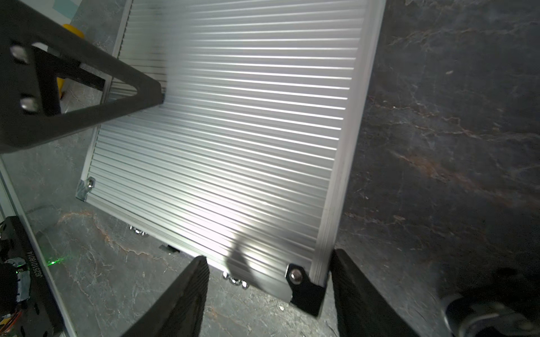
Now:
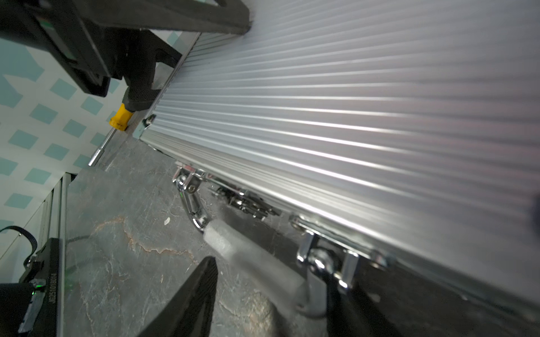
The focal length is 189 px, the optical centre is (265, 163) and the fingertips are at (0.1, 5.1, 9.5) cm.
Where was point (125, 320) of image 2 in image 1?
[118, 298]
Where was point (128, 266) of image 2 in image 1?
[111, 260]
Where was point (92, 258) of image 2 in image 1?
[69, 245]
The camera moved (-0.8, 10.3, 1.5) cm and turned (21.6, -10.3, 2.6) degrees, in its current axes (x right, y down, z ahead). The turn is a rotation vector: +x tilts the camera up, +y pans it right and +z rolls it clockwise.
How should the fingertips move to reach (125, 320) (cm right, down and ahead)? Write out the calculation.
Match in image 1: (118, 298)
Lens distortion: small
With the camera's turn undone = (118, 298) rotated by (-21.6, 10.3, -2.6) degrees = (126, 426)
Parallax in y = 426 − 320 = 106 px
Pixels from centre = 426 − 163 = 263 px
Depth = (focal length × move down − pixels from centre × move ahead) ÷ parallax = (189 × 10.3 − 263 × 1.5) ÷ 106 = (1946.7 − 394.5) ÷ 106 = 1552.2 ÷ 106 = 14.6 cm
Right of the camera ≈ -10.8 cm
Down from the camera ≈ 11.3 cm
Offset = (right, down, depth) − fingertips = (-10.8, 11.3, 14.6) − (0.1, 5.1, 9.5) = (-10.9, 6.2, 5.1) cm
Is that point where the fingertips would close? no
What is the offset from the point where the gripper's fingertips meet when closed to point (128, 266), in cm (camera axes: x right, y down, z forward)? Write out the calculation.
Match in image 1: (111, 260)
Lens distortion: small
With the camera's turn undone = (111, 260) rotated by (-21.6, 10.3, -2.6) degrees = (130, 361)
Parallax in y = 361 − 266 = 95 px
Pixels from centre = 361 − 163 = 198 px
Depth = (focal length × move down − pixels from centre × move ahead) ÷ parallax = (189 × 10.3 − 198 × 1.5) ÷ 95 = (1946.7 − 297) ÷ 95 = 1649.7 ÷ 95 = 17.4 cm
Right of the camera ≈ -12.6 cm
Down from the camera ≈ 8.9 cm
Offset = (right, down, depth) − fingertips = (-12.6, 8.9, 17.4) − (0.1, 5.1, 9.5) = (-12.7, 3.8, 7.9) cm
Is that point where the fingertips would close? no
